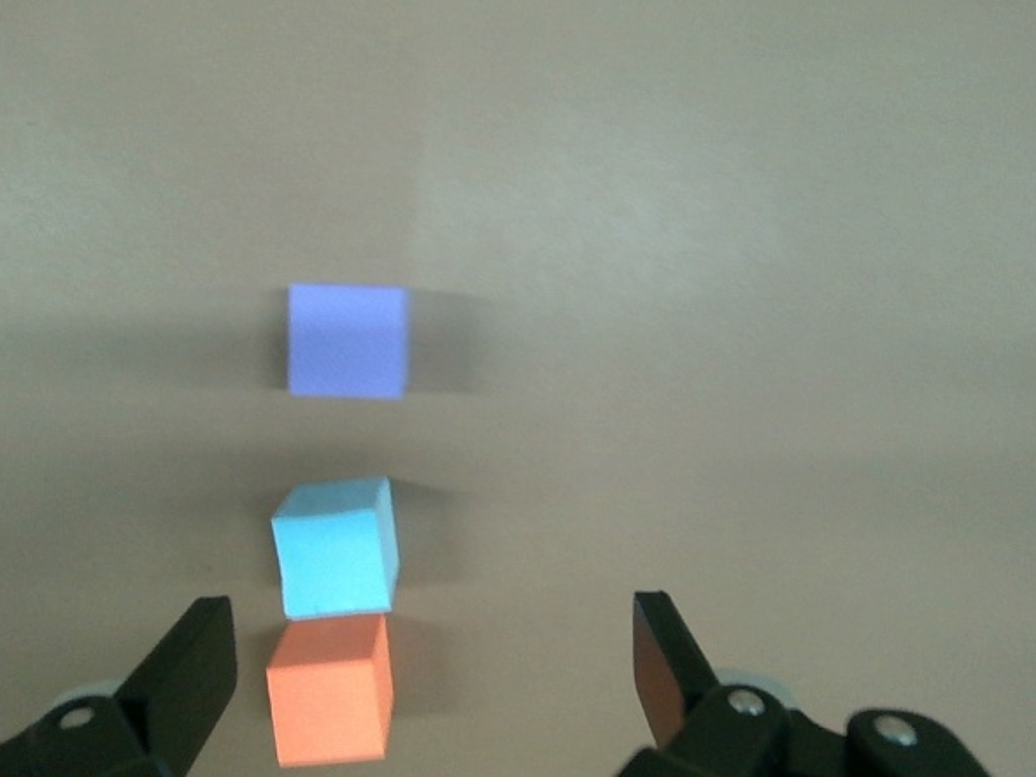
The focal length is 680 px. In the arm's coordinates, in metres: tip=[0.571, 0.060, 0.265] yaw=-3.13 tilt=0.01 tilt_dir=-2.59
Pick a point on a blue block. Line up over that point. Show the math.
Blue block: pixel (347, 330)
Where the gripper would land: (452, 408)
Gap right in the image ~ -0.053 m
Gap up in the image ~ 0.054 m
Image right, in the arm's axes = (cos(yaw), sin(yaw)) = (cos(-3.13), sin(-3.13)) = (-1.000, -0.012)
Image up, in the arm's axes = (-sin(yaw), cos(yaw)) = (0.012, -1.000)
Move = gap right * image right + gap up * image up = -0.053 * (-1.000, -0.012) + 0.054 * (0.012, -1.000) = (0.054, -0.053) m
Target = tip + move = (0.571, 0.060) + (0.054, -0.053) = (0.625, 0.007) m
Length of the move = sqrt(0.054**2 + (-0.053)**2) = 0.076 m
Lined up before moving (within 0.02 m)? 0.076 >= 0.02, so no
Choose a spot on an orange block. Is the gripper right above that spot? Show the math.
Orange block: pixel (328, 672)
Where the gripper would land: (452, 408)
Gap right in the image ~ -0.073 m
Gap up in the image ~ -0.143 m
Image right, in the arm's axes = (cos(yaw), sin(yaw)) = (cos(-3.13), sin(-3.13)) = (-1.000, -0.012)
Image up, in the arm's axes = (-sin(yaw), cos(yaw)) = (0.012, -1.000)
Move = gap right * image right + gap up * image up = -0.073 * (-1.000, -0.012) + (-0.143) * (0.012, -1.000) = (0.071, 0.144) m
Target = tip + move = (0.571, 0.060) + (0.071, 0.144) = (0.642, 0.204) m
Length of the move = sqrt(0.071**2 + 0.144**2) = 0.161 m
Lined up (within 0.02 m)? 0.161 >= 0.02, so no
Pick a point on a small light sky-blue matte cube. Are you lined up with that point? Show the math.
Small light sky-blue matte cube: pixel (332, 527)
Where the gripper would land: (452, 408)
Gap right in the image ~ -0.066 m
Gap up in the image ~ -0.054 m
Image right, in the arm's axes = (cos(yaw), sin(yaw)) = (cos(-3.13), sin(-3.13)) = (-1.000, -0.012)
Image up, in the arm's axes = (-sin(yaw), cos(yaw)) = (0.012, -1.000)
Move = gap right * image right + gap up * image up = -0.066 * (-1.000, -0.012) + (-0.054) * (0.012, -1.000) = (0.065, 0.055) m
Target = tip + move = (0.571, 0.060) + (0.065, 0.055) = (0.636, 0.115) m
Length of the move = sqrt(0.065**2 + 0.055**2) = 0.085 m
Lined up (within 0.02 m)? 0.085 >= 0.02, so no
